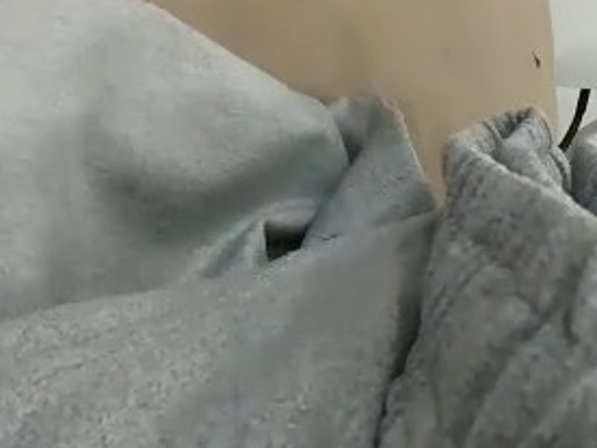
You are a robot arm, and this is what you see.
Operator: Which is further off, the spot at pixel [128, 91] or the spot at pixel [425, 98]?
A: the spot at pixel [425, 98] B: the spot at pixel [128, 91]
Robot: A
Operator: Which of the spot at pixel [269, 126] and the spot at pixel [70, 48] is at the front, depth-wise?
A: the spot at pixel [70, 48] B: the spot at pixel [269, 126]
Robot: A
Operator: Who's farther from the camera here, the spot at pixel [200, 130] or the spot at pixel [262, 9]?
A: the spot at pixel [200, 130] B: the spot at pixel [262, 9]
Robot: B
Operator: What's the depth of the spot at pixel [267, 200] in this frame?
A: 0.546 m B: 0.284 m C: 0.147 m D: 1.050 m
Robot: B
Operator: Estimate the true distance between the spot at pixel [70, 48] and the spot at pixel [262, 9].
A: 0.053 m B: 0.220 m C: 0.108 m
Robot: C
Operator: Work out how far the spot at pixel [200, 130] is from the spot at pixel [267, 200].
A: 0.025 m B: 0.045 m
Robot: B
